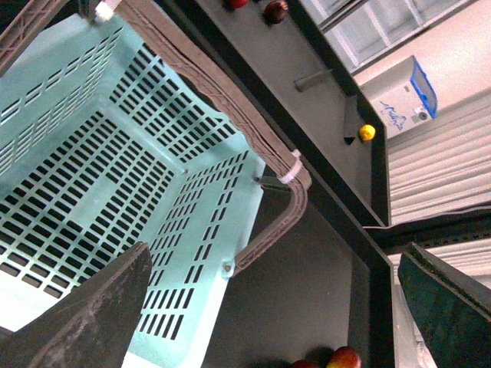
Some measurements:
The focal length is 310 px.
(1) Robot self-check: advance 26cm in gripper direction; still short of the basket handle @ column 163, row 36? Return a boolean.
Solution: False
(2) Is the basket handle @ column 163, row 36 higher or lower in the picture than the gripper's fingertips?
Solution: Higher
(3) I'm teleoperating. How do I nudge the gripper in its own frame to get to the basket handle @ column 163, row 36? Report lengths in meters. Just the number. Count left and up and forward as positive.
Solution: [+0.070, +0.053, +0.177]
